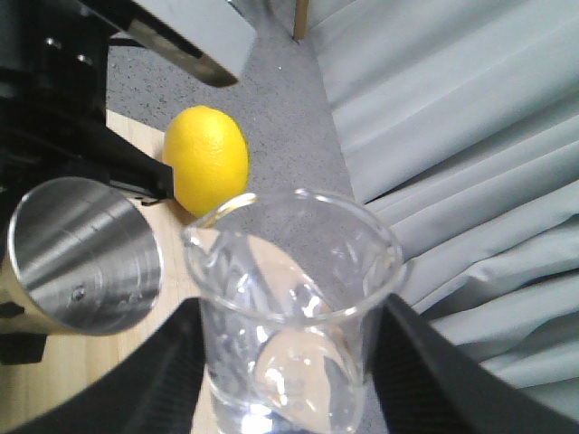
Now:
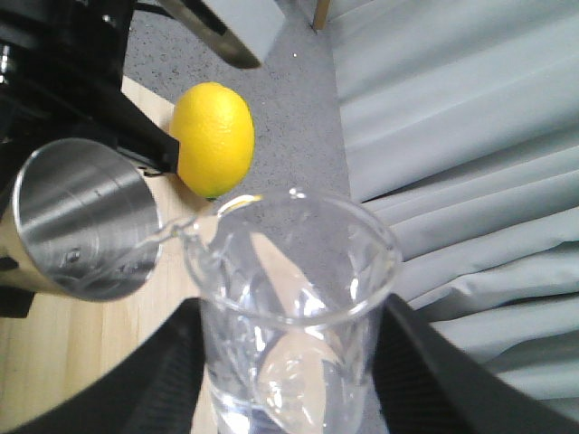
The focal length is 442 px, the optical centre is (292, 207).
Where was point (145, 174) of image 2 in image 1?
[142, 203]
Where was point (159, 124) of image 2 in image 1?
[152, 153]
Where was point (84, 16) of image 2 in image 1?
[59, 59]
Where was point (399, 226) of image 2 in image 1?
[406, 221]
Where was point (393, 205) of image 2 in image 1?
[398, 202]
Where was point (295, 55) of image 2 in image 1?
[280, 68]
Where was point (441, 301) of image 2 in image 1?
[459, 291]
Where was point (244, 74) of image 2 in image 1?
[232, 93]
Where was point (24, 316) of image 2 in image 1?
[39, 360]
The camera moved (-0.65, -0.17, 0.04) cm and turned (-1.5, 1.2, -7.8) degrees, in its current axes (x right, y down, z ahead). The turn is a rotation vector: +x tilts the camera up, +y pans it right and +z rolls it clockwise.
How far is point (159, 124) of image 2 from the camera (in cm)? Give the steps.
In image 1: (152, 153)
Lens distortion: small
With the camera's turn undone = (152, 153) rotated by (1.5, -1.2, 7.8) degrees = (151, 121)
Parallax in x = 151 - 159 = -8 px, too small to triangulate
Estimated depth ~ 34.4 cm
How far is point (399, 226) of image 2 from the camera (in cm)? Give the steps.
In image 1: (406, 221)
Lens distortion: small
With the camera's turn undone = (406, 221) rotated by (1.5, -1.2, 7.8) degrees = (394, 224)
Parallax in x = 394 - 399 = -5 px, too small to triangulate
Estimated depth ~ 62.4 cm
